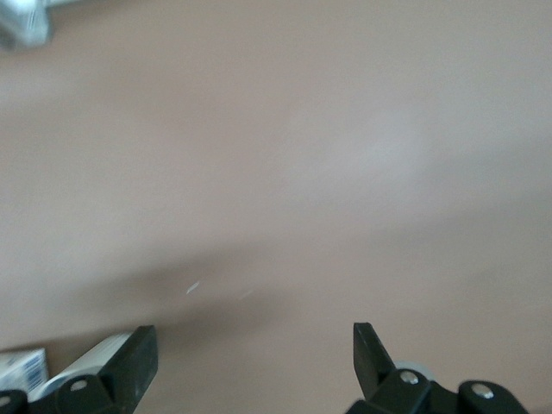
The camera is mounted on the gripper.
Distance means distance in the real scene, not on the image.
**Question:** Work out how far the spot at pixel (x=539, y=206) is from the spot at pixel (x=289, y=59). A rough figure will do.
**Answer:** 351 millimetres

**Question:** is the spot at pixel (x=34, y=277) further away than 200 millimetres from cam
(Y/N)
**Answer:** Y

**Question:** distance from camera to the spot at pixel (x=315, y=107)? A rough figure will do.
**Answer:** 395 millimetres

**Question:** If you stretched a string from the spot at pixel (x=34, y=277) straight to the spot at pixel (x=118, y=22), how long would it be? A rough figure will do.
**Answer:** 313 millimetres

